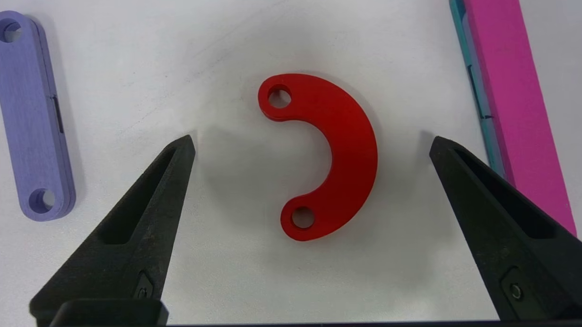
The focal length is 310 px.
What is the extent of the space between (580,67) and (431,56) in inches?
2.64

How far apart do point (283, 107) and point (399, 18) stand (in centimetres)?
6.8

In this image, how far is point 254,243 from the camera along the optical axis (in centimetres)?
13.1

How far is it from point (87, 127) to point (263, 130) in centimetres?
7.7

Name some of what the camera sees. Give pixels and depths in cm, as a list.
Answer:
- purple bar [32,117]: 12.4 cm

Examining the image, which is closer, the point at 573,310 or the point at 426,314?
the point at 573,310

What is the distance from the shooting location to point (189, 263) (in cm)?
13.0

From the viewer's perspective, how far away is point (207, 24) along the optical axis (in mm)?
135

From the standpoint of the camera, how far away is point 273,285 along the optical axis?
130 mm

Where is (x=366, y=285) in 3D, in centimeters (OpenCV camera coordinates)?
(3.2, 5.2, 13.0)

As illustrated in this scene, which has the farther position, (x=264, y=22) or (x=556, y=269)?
(x=264, y=22)

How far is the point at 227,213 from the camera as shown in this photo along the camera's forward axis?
0.13m

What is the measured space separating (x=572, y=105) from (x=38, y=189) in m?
0.23

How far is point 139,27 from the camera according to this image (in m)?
0.14

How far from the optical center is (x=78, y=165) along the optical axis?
132 millimetres

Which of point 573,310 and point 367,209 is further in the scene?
point 367,209

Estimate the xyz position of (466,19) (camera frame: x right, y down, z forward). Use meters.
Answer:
(0.075, -0.062, 0.128)

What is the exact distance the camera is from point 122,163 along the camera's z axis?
0.13 m
